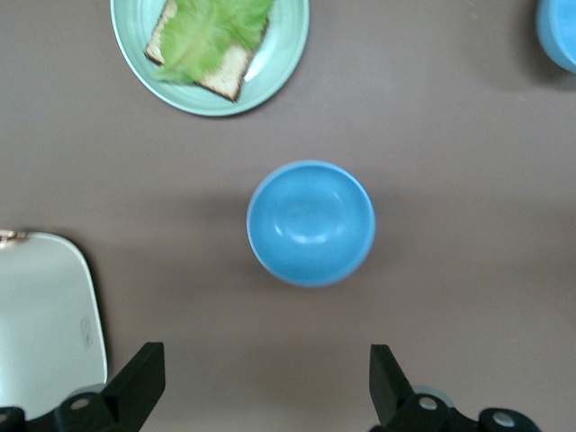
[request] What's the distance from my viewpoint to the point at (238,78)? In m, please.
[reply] It's roughly 0.372 m from the lens.
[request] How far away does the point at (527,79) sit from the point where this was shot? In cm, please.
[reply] Depth: 38.6 cm.
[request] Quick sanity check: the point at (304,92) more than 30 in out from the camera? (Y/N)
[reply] N
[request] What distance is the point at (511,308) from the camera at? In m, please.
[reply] I'd estimate 0.448 m.
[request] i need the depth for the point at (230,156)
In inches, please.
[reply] I'd estimate 16.0 in.
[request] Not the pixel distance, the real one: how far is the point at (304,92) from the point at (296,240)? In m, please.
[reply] They're about 0.170 m apart.
